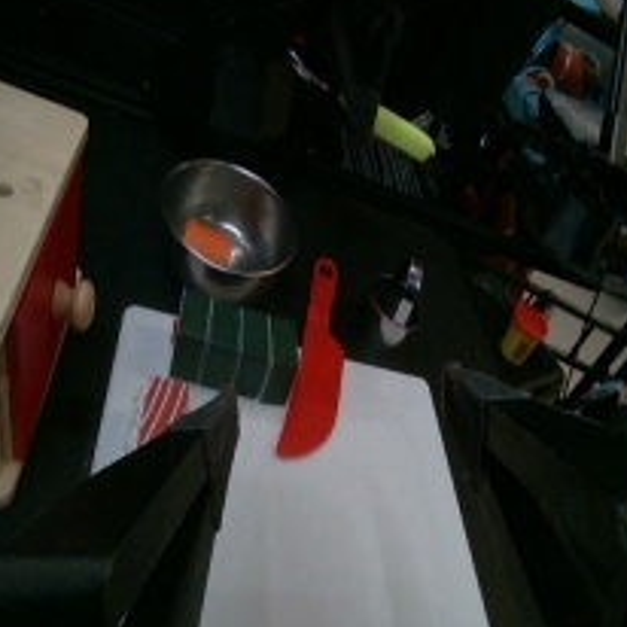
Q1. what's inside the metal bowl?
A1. A small orange piece is in the metal bowl.

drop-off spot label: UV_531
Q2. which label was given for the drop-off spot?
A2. UV_531

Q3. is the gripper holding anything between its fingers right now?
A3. No, nothing gripped.

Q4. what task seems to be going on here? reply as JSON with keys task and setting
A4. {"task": "handling toy-like kitchen items", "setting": "dark tabletop"}

Q5. nearer the camera? the spot at pixel (601,19) or the white mat at (366,573)
A5. The white mat at (366,573).

